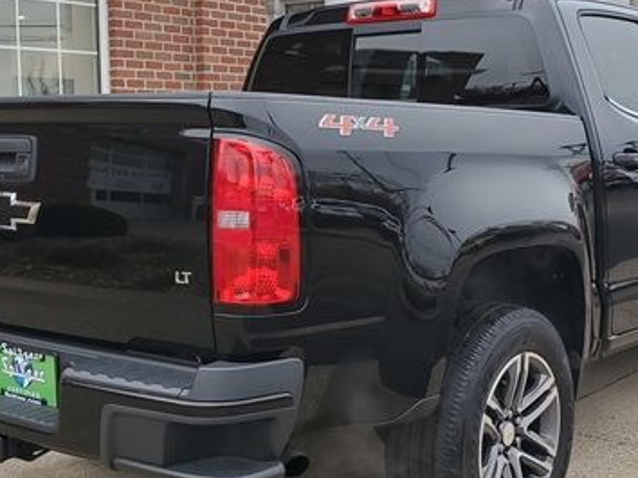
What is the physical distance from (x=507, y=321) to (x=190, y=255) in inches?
45.5

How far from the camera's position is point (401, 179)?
3021 mm

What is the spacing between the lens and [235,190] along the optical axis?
2.67 meters

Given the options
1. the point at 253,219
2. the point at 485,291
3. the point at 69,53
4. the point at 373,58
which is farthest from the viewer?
the point at 69,53

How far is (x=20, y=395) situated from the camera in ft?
10.3

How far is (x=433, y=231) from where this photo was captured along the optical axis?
309 centimetres

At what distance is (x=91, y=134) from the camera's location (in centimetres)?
294

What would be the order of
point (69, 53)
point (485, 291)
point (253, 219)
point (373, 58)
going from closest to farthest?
point (253, 219), point (485, 291), point (373, 58), point (69, 53)

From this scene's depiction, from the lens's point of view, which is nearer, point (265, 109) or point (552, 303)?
point (265, 109)

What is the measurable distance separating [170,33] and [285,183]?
619 centimetres

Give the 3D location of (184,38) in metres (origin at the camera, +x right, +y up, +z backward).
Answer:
(-1.10, 1.64, -8.72)

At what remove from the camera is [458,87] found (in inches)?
167

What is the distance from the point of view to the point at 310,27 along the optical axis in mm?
4649

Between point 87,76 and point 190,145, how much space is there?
584 cm

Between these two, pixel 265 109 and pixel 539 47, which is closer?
pixel 265 109

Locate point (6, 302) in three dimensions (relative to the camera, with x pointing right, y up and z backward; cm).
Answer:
(-94, -19, -322)

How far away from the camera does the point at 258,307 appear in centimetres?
269

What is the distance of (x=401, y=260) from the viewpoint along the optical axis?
3000 mm

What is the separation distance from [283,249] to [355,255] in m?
0.25

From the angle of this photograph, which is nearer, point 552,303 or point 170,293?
point 170,293

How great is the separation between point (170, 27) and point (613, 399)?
4.90 metres

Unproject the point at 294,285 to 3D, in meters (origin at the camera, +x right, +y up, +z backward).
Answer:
(-0.06, -0.12, -2.73)

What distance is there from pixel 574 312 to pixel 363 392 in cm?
127
